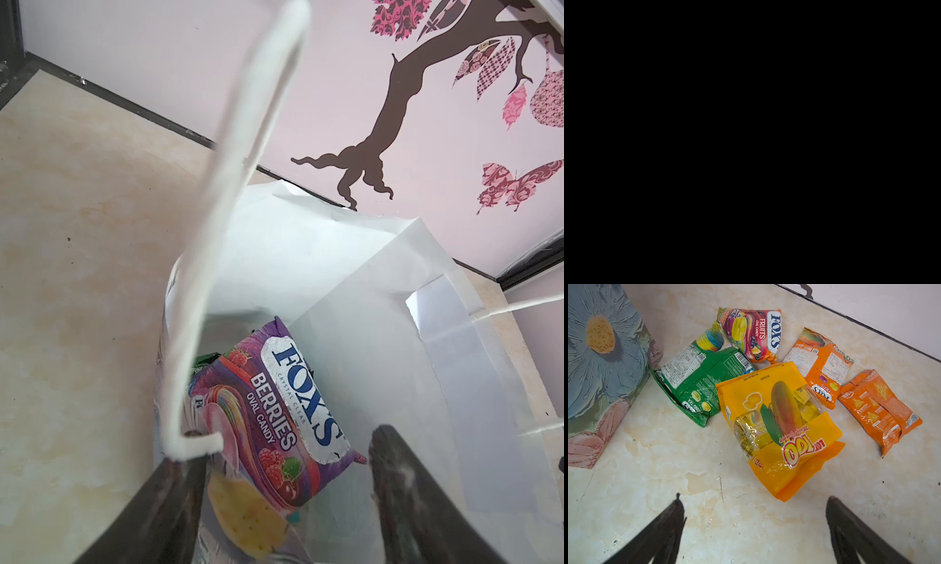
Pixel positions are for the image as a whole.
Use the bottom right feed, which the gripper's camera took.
Q1. Of the two, the red sweet packet seen at [752, 332] and the yellow mango packet seen at [779, 419], which one is farther back? Answer in a sentence.
A1. The red sweet packet is further.

Q2. distance the green packet seen at [694, 385] and the orange sweet packet seen at [820, 366]
Answer in millimeters. Tell me briefly.
A2. Somewhere around 238 millimeters.

Q3. is the orange crisp packet seen at [880, 412] closer than 200 millimeters to the camera
Return a boolean.
A3. False

Q4. In terms of distance to the camera, which is greater: the orange sweet packet seen at [820, 366] or the spot at [573, 331]? Answer in a sentence.
A4. The orange sweet packet seen at [820, 366] lies farther out.

Q5. From the orange crisp packet seen at [880, 412], how far is the spot at [848, 343]? Answer in millimeters. Tell me briefly.
A5. About 186 millimeters, straight-line.

Q6. Estimate how far from the lens the spot at [603, 505] is. Answer in millimeters. Tell me briefly.
A6. Looks like 218 millimeters.

Q7. How far is the green packet seen at [694, 385] from where the picture was taken? Answer in millimeters. Answer in a sentence.
A7. I'd estimate 255 millimeters.

Q8. How far is the spot at [917, 420] from me, looking through this camera? Answer in millimeters. Answer in a sentence.
A8. That's 320 millimeters.

